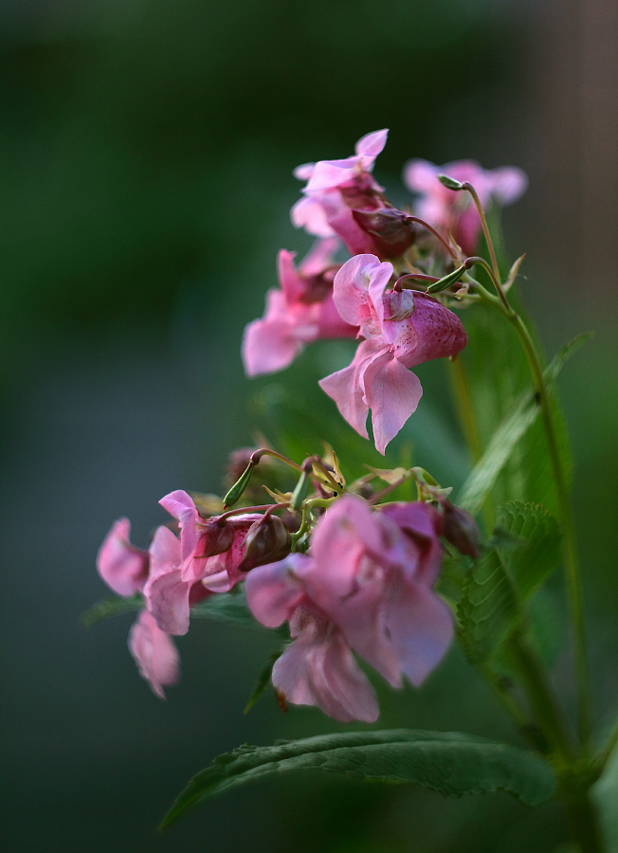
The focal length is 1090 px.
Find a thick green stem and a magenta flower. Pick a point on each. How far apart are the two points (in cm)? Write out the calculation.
Thick green stem: pixel (568, 530), depth: about 23.0 cm
Magenta flower: pixel (386, 346), depth: about 20.2 cm
Difference in the image plane: about 5.4 cm
Depth difference = 23.0 - 20.2 = 2.8 cm
Straight-line distance = sqrt(difference in the image plane^2 + depth difference^2) = sqrt(5.4^2 + 2.8^2) = 6.1 cm
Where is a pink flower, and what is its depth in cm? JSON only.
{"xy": [357, 605], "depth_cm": 17.6}
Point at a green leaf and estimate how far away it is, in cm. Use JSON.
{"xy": [383, 763], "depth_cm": 20.0}
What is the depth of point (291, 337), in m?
0.255
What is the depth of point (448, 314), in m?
0.212
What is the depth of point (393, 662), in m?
0.178
